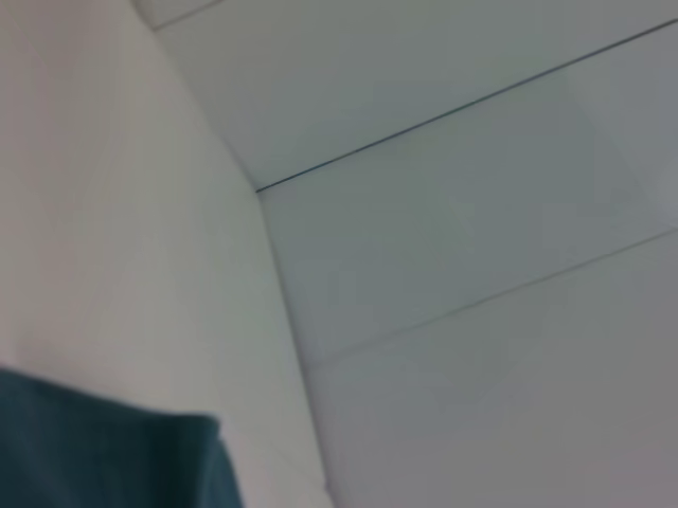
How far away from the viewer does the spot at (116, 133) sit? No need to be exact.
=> about 611 mm
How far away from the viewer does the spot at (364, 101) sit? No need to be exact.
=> about 1104 mm
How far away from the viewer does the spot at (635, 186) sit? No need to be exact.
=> about 1008 mm
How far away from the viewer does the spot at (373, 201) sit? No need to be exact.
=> about 1135 mm
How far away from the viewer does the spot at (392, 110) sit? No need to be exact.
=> about 1138 mm
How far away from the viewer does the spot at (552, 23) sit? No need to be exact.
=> about 1077 mm
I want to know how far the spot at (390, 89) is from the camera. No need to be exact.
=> about 1098 mm
